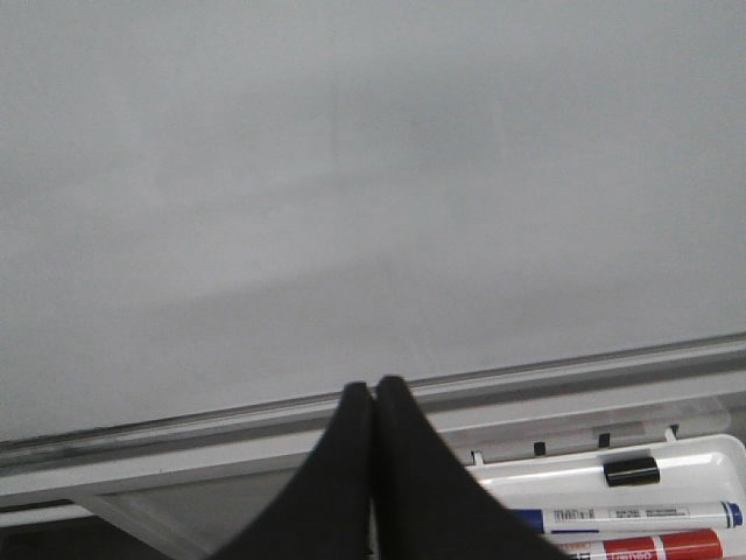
> Longest side of the black cap near 631,470 — how long? No need to be exact.
0.03 m.
